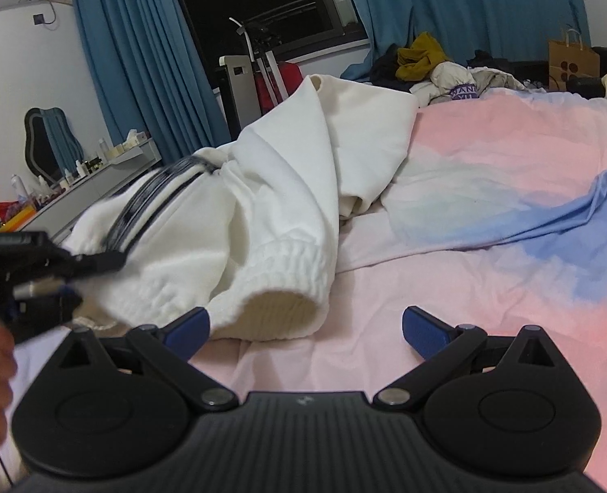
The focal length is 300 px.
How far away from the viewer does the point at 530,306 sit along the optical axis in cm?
16.2

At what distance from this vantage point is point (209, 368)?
0.218 meters

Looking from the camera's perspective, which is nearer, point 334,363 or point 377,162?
point 334,363

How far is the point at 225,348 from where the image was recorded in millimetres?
231

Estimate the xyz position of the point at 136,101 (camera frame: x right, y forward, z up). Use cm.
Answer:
(-113.7, 164.4, 97.4)

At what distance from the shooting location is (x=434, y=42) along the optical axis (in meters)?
0.991

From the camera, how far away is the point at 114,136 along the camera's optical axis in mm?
1773

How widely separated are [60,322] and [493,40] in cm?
185.3

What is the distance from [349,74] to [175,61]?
40.71 inches

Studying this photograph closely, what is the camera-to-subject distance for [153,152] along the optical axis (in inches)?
66.30

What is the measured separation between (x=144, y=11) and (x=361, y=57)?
137.5 centimetres

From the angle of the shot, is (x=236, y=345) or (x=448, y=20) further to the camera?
(x=448, y=20)

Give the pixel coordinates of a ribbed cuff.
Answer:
(277, 270)

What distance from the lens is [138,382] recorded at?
55 millimetres

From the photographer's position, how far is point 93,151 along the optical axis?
1.612m

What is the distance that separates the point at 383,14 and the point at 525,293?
4.819 ft

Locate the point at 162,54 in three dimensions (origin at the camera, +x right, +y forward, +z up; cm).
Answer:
(-86.1, 141.0, 115.2)

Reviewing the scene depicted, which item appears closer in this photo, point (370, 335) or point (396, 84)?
point (370, 335)
